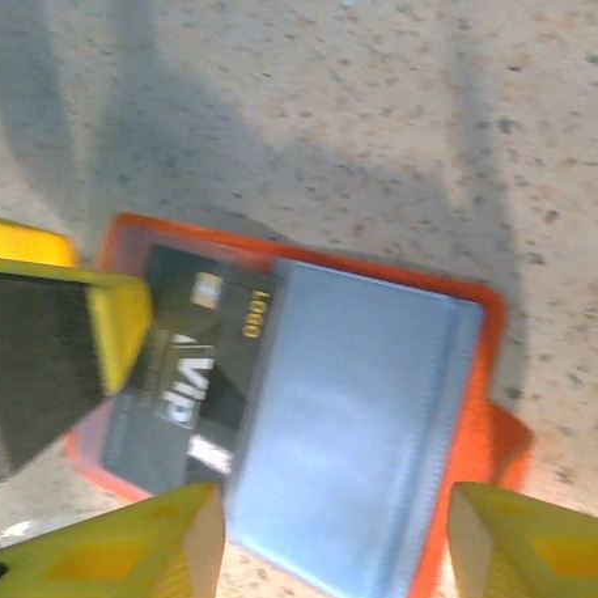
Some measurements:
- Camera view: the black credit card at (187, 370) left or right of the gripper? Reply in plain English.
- It's left for the black credit card at (187, 370).
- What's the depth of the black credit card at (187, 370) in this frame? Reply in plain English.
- Its depth is about 173 millimetres.
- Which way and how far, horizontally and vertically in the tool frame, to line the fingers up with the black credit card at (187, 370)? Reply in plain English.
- You'd move 49 millimetres to the left and 20 millimetres down.
